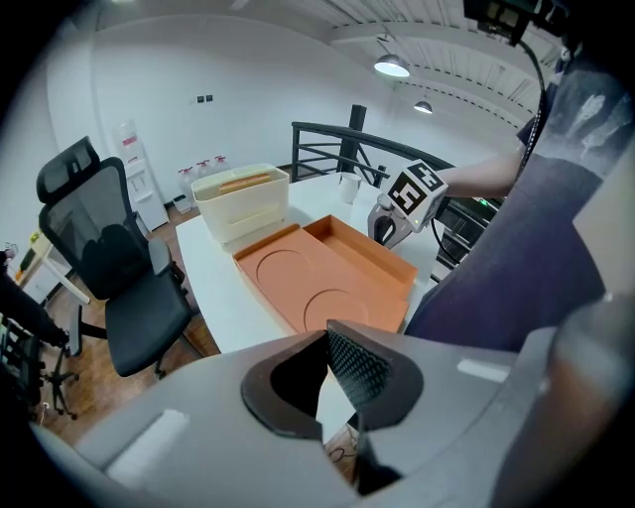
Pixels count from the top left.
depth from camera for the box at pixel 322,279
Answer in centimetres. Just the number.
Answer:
21.5
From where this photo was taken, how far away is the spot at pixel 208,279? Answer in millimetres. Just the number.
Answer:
261
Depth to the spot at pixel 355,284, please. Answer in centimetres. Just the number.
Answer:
21.5
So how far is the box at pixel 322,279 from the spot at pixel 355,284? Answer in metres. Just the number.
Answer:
0.049
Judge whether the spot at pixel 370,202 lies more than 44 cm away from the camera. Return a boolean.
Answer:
true
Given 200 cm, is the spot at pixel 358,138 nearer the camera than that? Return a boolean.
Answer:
true
